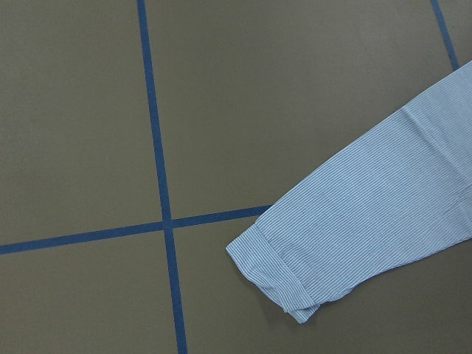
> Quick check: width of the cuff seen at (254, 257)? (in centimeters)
It measures about 3.8 centimeters.
